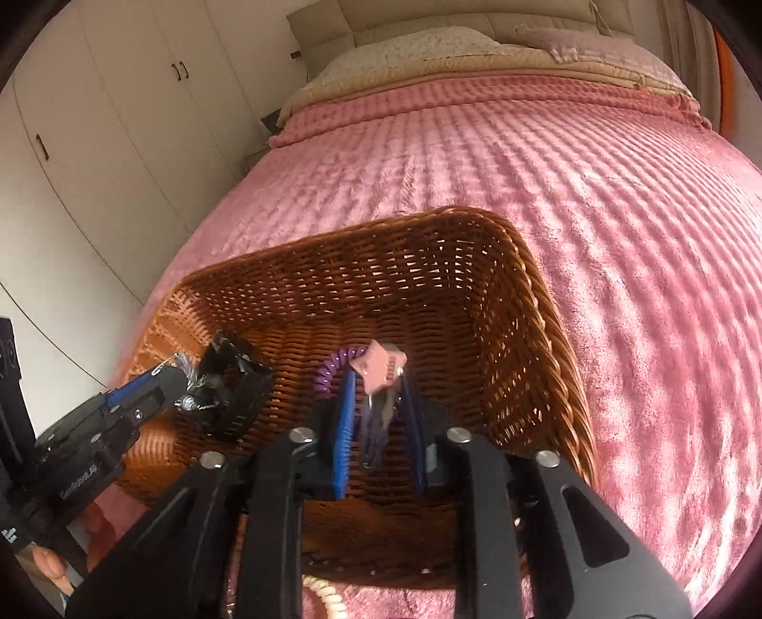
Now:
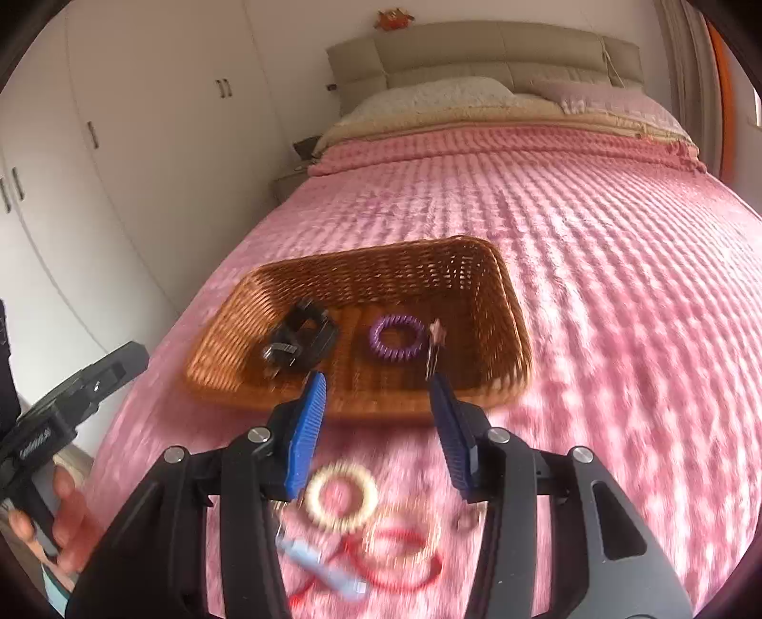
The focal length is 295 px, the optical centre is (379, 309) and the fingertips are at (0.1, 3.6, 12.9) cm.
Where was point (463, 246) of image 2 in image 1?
[457, 223]
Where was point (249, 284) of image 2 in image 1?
[171, 303]
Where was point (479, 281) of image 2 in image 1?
[486, 278]
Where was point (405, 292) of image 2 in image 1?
[372, 300]
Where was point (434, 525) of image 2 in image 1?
out of view
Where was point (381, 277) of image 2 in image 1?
[334, 280]
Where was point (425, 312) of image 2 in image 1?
[402, 330]
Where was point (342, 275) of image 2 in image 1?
[280, 281]
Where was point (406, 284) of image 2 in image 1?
[372, 287]
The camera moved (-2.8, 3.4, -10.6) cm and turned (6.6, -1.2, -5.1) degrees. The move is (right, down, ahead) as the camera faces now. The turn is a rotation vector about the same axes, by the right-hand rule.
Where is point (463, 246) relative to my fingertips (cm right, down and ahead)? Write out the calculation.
Match in image 1: (457, 223)
Lens distortion: small
Without the rotation = (457, 223) rotated by (-6.6, 1.2, 5.1) degrees = (467, 266)
Parallax in y = 266 - 246 = 20 px
Pixels from centre = 266 - 309 = -43 px
Depth = (focal length * move down - pixels from centre * move ahead) / parallax = (295 * 3.4 - (-43) * (-10.6)) / 20 = (1003 - 455.8) / 20 = 547.2 / 20 = 27.4 cm
Right of the camera ~ 8.2 cm
Down from the camera ~ -6.1 cm
From the fingertips = (right, down, depth) - fingertips = (8.2, -6.1, 27.4) - (0.1, 3.6, 12.9) = (8.1, -9.7, 14.5) cm
Would the fingertips close on that exact spot? no
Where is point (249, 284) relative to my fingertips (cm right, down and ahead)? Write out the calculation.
Match in image 1: (171, 303)
Lens distortion: too large to triangulate
Estimated depth ~ 32.8 cm
Right of the camera ~ -15.6 cm
Down from the camera ~ -2.9 cm
From the fingertips = (right, down, depth) - fingertips = (-15.6, -2.9, 32.8) - (0.1, 3.6, 12.9) = (-15.7, -6.5, 19.9) cm
Would the fingertips close on that exact spot? no
